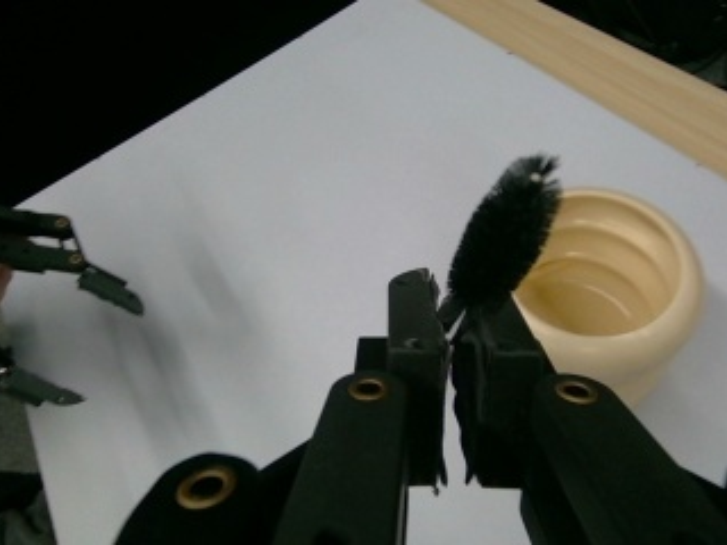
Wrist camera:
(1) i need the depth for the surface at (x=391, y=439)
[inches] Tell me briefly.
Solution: The camera sees the surface at (x=391, y=439) at a depth of 2.4 inches.
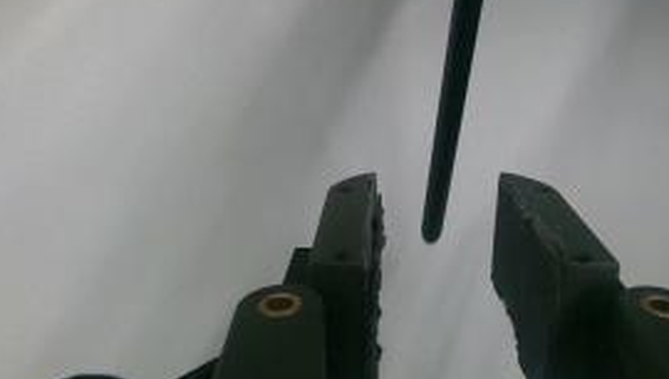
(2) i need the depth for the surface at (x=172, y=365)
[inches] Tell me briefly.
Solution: The camera sees the surface at (x=172, y=365) at a depth of 6.3 inches.
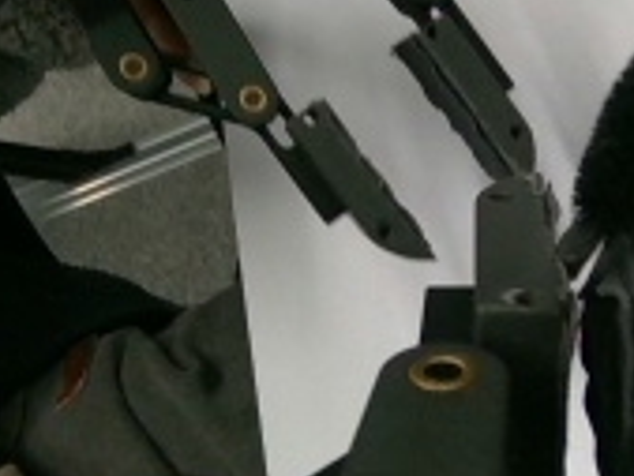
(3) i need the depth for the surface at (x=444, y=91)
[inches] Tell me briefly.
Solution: The camera sees the surface at (x=444, y=91) at a depth of 6.9 inches.
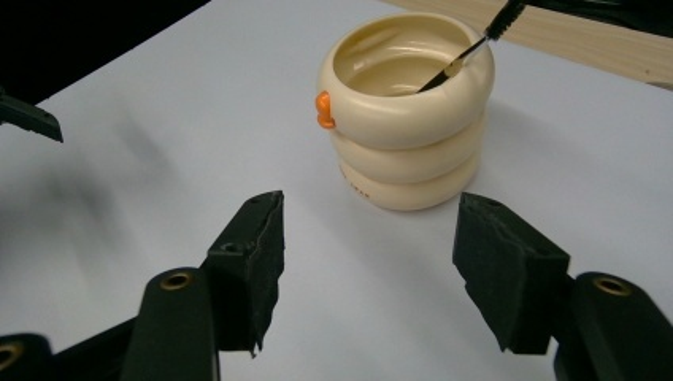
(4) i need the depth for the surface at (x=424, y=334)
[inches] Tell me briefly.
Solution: The camera sees the surface at (x=424, y=334) at a depth of 7.7 inches.
